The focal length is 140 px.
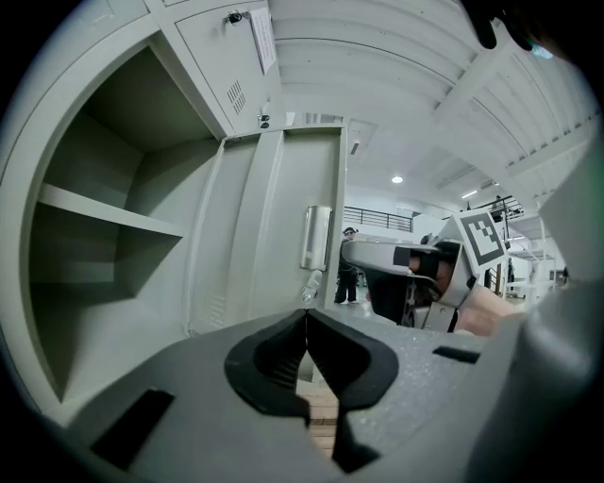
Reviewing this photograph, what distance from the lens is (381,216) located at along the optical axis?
20.299 ft

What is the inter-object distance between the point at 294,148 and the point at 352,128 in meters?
5.063

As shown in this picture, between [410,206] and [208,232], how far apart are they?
766.5 centimetres

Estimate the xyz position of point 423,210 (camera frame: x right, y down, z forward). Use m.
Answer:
(5.692, -1.388, 5.515)

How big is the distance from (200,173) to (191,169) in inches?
1.48

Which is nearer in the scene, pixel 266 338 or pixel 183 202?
pixel 266 338

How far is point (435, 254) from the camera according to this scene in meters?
0.111

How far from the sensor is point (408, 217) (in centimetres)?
600.8

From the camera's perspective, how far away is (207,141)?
274 millimetres

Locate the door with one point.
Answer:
(284, 226)

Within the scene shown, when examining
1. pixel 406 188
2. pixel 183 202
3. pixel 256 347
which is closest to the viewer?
pixel 256 347

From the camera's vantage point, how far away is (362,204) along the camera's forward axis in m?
6.241

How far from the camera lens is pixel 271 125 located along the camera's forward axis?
1.529 feet

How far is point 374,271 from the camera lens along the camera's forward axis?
0.156 metres

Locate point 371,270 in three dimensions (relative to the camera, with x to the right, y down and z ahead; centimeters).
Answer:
(7.9, 3.5, 15.5)

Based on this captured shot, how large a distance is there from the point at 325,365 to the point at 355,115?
1.877 metres

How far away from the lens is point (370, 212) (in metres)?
6.247

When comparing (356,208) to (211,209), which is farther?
(356,208)
